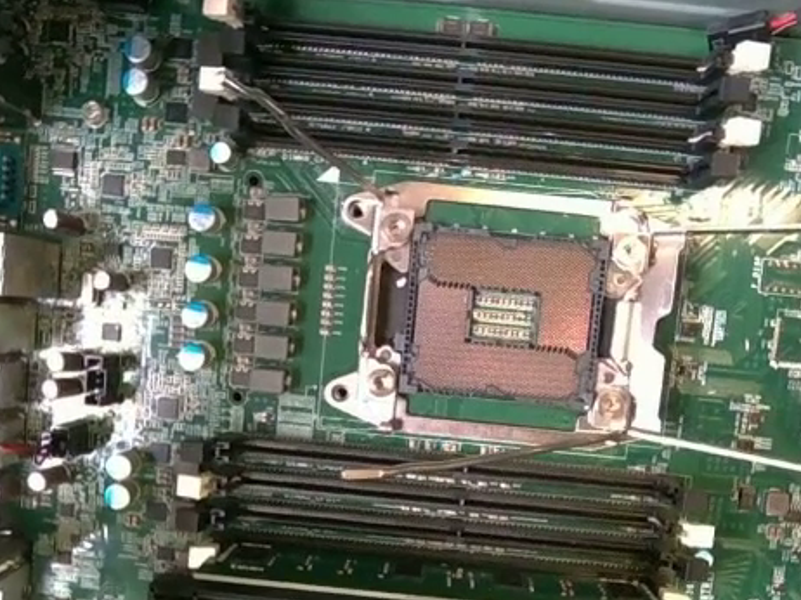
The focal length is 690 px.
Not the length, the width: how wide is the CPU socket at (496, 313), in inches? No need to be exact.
2 in
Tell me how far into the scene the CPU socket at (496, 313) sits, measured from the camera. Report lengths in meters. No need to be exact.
0.21 m
